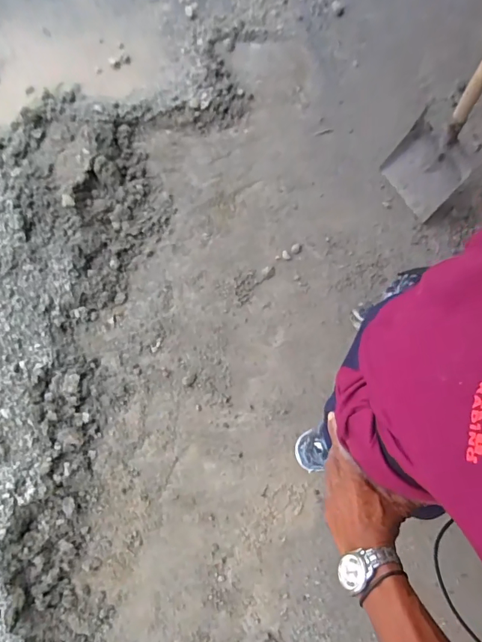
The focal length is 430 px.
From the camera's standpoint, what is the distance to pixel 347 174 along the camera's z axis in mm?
1659

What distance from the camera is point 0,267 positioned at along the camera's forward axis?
1523 millimetres

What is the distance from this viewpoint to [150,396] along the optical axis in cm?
147.9

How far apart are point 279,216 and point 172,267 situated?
42.3 cm

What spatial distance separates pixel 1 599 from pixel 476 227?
1966 millimetres

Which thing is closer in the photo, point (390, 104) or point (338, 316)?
point (338, 316)

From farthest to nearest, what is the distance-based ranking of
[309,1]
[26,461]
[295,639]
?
1. [309,1]
2. [26,461]
3. [295,639]

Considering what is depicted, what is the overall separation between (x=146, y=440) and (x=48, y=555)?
46.6 centimetres

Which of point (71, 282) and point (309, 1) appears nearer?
point (71, 282)

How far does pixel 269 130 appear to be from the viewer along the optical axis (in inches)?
69.86

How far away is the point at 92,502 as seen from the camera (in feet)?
4.568

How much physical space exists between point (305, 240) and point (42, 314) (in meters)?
0.928

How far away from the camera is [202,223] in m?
1.670

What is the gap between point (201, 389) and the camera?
57.37 inches

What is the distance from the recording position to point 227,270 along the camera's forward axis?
5.208ft

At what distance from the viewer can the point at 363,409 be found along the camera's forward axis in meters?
0.449

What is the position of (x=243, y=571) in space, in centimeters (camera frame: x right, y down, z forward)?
(1.0, 79.0, 125.2)

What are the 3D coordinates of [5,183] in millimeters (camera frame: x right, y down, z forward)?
(-768, -428, 1585)

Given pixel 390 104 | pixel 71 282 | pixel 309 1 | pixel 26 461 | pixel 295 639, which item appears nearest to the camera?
pixel 295 639

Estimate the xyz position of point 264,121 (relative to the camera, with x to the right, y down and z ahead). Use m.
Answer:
(0.103, -0.749, 1.804)

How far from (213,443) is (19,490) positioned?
60.5 cm

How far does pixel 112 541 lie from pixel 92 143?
4.520 feet

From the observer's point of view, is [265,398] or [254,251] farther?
[254,251]
